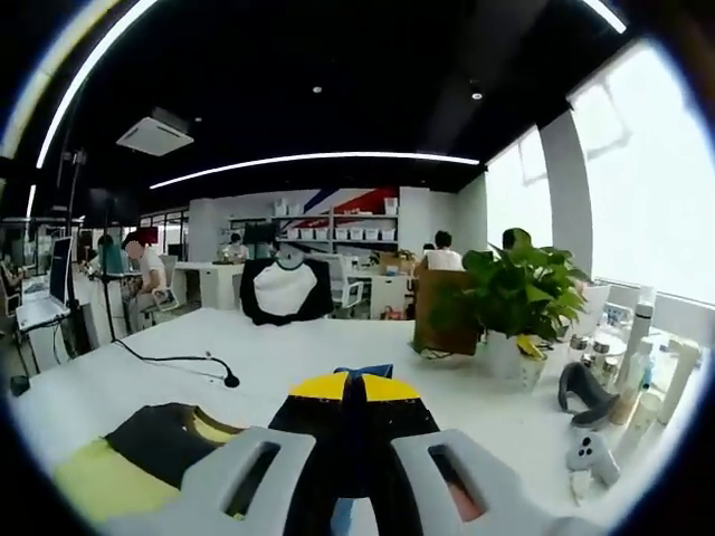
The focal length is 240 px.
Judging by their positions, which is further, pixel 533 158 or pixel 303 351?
pixel 533 158

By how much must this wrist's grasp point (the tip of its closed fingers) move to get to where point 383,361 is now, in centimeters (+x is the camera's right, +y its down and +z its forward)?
(6.9, 20.9, 49.3)

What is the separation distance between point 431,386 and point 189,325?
2.953 feet

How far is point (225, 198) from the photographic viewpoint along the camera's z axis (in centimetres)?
546.9

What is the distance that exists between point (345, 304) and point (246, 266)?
1476mm

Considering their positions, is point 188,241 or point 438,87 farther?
point 188,241

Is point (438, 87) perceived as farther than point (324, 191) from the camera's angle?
No

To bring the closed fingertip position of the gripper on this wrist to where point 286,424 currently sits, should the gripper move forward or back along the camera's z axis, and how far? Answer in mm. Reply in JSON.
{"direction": "back", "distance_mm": 69}

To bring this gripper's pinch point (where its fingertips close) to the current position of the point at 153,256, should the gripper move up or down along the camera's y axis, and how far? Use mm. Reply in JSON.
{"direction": "up", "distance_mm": 165}

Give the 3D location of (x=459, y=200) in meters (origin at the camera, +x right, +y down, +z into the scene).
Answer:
(2.400, -1.529, 4.884)

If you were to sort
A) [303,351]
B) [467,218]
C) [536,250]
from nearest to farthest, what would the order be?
[536,250], [303,351], [467,218]

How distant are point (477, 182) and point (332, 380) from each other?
188.69 inches

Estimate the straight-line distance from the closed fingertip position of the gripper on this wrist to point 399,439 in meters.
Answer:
0.07

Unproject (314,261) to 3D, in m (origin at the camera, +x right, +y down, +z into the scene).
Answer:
(-0.199, -0.025, 1.144)

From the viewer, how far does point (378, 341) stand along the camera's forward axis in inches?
30.69

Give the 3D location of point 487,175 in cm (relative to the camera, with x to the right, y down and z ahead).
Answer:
(235.8, -162.4, 349.2)

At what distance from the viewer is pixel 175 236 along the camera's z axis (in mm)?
5285

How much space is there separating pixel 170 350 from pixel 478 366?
2.998 ft

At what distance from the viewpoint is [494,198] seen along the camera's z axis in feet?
10.89

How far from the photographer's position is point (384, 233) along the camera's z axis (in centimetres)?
497.3

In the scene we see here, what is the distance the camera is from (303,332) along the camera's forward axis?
33.45 inches

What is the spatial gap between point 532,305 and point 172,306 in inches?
107.92

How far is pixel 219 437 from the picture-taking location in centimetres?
26.4

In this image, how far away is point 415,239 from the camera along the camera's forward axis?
492.1 centimetres

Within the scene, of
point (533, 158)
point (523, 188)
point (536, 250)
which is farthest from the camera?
point (523, 188)

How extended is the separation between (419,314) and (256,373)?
1.695 ft

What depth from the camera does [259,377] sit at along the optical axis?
491mm
